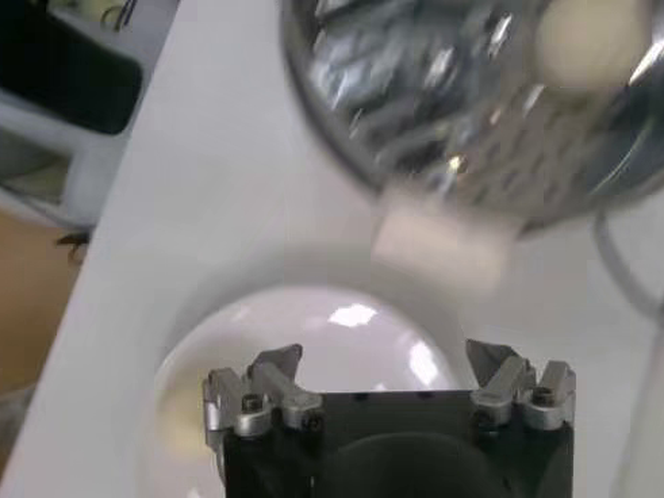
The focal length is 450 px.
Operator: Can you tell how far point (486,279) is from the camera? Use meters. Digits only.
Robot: 0.262
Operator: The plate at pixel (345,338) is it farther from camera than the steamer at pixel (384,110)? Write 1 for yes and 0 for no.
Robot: 1
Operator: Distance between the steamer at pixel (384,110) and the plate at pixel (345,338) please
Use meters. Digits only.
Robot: 0.223
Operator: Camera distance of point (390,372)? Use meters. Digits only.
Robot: 0.434
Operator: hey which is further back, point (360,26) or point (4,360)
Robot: point (4,360)
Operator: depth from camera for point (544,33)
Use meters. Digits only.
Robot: 0.297
